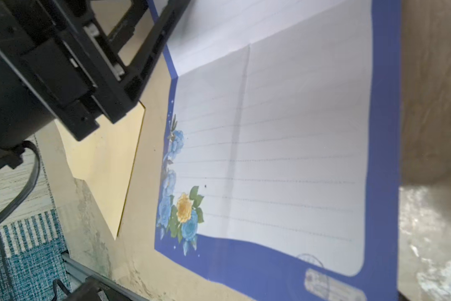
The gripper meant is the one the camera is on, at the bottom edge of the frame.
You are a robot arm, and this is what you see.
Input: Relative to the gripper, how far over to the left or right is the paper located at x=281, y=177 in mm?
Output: right by 25
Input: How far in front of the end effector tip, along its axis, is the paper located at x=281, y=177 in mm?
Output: 77
